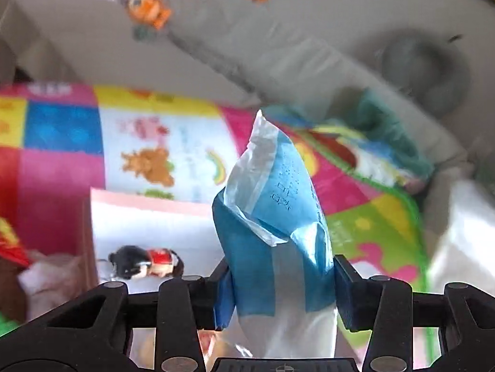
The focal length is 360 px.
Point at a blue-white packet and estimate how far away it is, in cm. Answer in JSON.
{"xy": [270, 224], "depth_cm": 11.3}
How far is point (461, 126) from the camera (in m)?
1.12
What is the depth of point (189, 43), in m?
1.27
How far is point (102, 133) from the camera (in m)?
0.38
